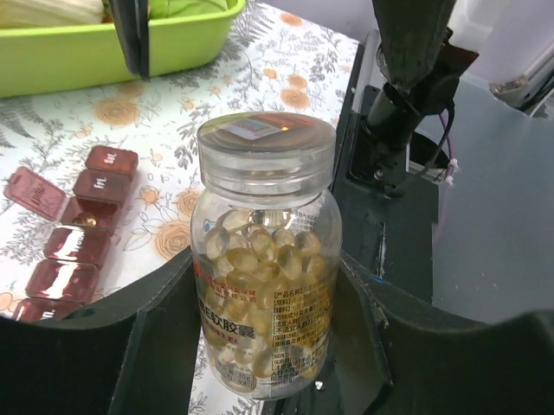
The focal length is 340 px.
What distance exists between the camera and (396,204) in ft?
1.255

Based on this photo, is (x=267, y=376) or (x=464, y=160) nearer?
(x=267, y=376)

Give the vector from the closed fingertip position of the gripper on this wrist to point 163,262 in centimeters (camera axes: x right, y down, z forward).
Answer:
(-8.6, 2.5, 12.9)

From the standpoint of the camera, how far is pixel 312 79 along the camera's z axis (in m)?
0.485

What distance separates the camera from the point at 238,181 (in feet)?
0.282

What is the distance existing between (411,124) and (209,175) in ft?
1.207

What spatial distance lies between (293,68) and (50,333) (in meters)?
0.501

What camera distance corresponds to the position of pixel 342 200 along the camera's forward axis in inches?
14.52

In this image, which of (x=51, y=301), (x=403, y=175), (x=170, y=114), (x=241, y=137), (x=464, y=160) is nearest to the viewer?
(x=241, y=137)

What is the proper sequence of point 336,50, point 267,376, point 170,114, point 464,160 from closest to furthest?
point 267,376 < point 170,114 < point 464,160 < point 336,50

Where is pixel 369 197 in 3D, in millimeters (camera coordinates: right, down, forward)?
(111, -15, 379)

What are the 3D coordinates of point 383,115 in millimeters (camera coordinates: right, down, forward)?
(134, -113, 402)

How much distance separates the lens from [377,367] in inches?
2.95

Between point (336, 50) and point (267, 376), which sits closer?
point (267, 376)

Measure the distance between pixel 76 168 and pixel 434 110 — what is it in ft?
1.206

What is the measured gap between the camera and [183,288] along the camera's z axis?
10.6 cm

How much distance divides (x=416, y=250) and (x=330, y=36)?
406 mm

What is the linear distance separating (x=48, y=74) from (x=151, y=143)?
11.5 centimetres

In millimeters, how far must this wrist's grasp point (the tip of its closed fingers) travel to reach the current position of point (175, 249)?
160

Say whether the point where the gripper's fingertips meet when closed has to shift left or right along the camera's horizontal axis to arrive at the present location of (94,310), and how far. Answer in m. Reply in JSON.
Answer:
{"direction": "left", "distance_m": 0.038}

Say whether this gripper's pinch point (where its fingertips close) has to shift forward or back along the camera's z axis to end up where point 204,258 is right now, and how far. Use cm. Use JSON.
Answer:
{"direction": "back", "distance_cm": 4.7}

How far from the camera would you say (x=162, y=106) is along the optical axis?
380mm

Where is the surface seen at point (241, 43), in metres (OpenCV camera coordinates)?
(-0.043, -0.244, 0.493)

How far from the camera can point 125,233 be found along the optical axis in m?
0.285

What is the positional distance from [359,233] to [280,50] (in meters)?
0.319

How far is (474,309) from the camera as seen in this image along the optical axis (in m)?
0.328

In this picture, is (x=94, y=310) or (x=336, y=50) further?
(x=336, y=50)
